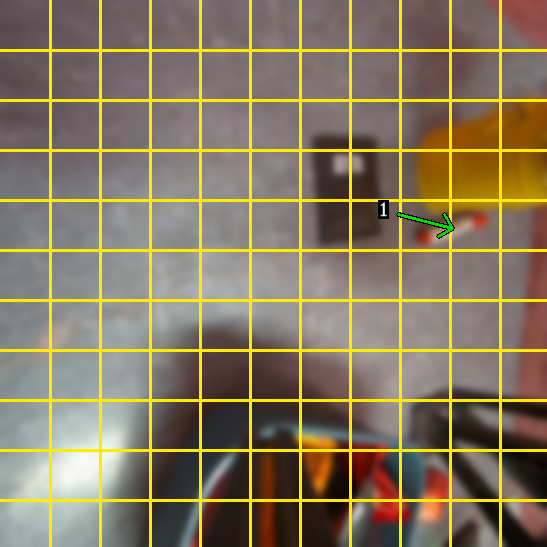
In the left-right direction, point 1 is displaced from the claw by 0.228 meters right.
